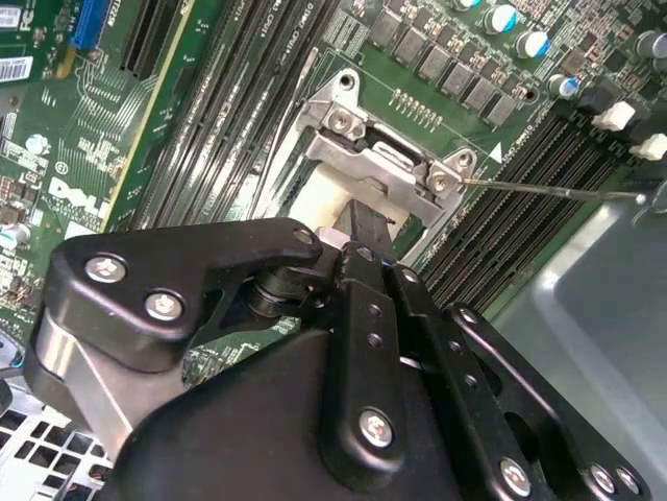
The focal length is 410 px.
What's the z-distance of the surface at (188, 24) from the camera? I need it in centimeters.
~11.9 centimeters
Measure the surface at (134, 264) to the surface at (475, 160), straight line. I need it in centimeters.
~13.7 centimeters
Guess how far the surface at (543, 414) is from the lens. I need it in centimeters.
~9.5 centimeters
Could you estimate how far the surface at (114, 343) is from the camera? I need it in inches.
~2.5 inches
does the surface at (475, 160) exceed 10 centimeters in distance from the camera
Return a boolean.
true
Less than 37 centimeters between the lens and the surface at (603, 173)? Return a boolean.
true
